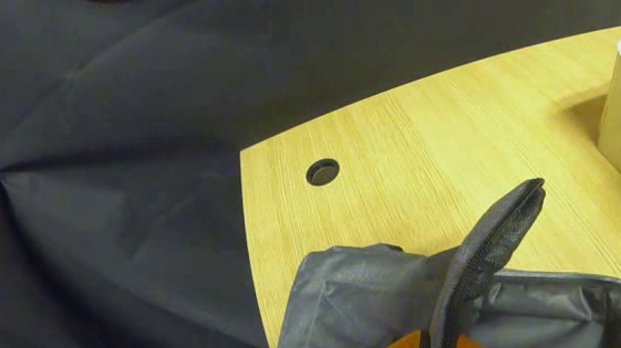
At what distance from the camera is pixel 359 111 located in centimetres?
67.2

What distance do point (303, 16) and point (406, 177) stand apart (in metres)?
0.333

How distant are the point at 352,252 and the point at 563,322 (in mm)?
259

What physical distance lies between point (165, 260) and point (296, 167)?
41.8 cm

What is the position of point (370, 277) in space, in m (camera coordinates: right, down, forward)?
(0.061, 0.129, 0.369)

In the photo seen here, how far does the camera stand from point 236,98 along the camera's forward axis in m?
0.614

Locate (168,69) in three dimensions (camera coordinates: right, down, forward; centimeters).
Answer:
(-24.6, -19.0, 53.2)

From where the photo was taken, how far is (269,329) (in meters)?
0.451

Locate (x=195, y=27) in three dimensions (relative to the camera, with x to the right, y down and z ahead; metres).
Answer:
(-0.194, -0.248, 0.485)

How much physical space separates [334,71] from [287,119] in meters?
0.141

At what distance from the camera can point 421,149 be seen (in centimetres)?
55.3

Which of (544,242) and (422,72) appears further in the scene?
(422,72)

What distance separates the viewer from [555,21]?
56.5 centimetres

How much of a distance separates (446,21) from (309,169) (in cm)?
39.0

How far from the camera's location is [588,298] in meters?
0.265

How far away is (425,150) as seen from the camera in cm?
55.0

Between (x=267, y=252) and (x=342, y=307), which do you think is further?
(x=267, y=252)

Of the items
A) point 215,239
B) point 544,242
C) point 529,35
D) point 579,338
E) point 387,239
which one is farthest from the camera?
point 215,239

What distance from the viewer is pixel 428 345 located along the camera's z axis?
0.379 ft

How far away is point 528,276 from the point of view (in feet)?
1.041

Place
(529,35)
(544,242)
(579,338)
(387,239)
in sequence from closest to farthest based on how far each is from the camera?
(579,338) → (544,242) → (387,239) → (529,35)

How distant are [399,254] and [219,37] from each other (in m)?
0.444
